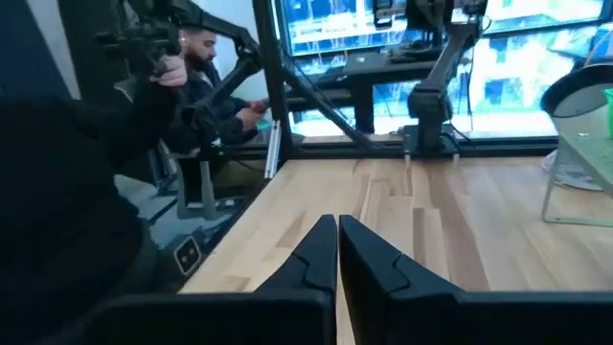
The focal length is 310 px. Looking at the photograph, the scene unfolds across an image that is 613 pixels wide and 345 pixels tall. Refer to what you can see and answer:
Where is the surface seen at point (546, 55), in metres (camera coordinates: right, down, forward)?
(2.304, -1.150, 3.008)

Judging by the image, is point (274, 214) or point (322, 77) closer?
point (274, 214)

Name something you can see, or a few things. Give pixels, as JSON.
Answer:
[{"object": "person", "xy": [200, 57]}]

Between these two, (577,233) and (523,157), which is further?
(523,157)

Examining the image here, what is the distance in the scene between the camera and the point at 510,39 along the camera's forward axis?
3.041 metres

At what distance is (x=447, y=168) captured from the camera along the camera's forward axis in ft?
2.196

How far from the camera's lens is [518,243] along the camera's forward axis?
1.414 feet

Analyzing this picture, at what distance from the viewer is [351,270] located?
8.2 cm

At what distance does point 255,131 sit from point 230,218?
411 millimetres

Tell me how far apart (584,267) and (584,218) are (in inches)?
4.76

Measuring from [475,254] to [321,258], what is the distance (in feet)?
1.407

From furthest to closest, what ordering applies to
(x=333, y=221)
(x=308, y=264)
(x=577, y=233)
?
(x=577, y=233), (x=333, y=221), (x=308, y=264)

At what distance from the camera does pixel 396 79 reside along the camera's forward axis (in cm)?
113.0

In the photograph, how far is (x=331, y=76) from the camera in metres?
1.263

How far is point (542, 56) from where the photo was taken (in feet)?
9.911

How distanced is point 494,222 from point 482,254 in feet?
0.277

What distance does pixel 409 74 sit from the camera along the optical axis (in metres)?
1.092

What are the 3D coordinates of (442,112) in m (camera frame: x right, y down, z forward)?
(0.282, -0.128, 0.665)
